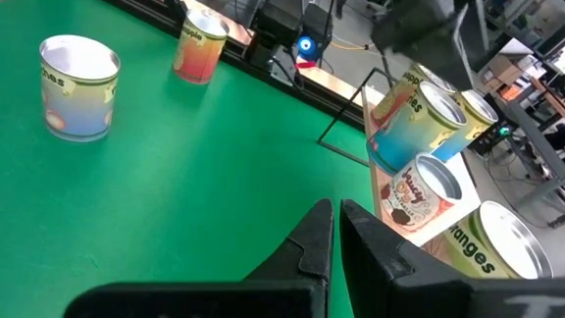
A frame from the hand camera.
### how long the can at column 79, row 61 in real life
Roughly is fine. Reply in plain English.
I'd put the can at column 79, row 61 at 117 mm.

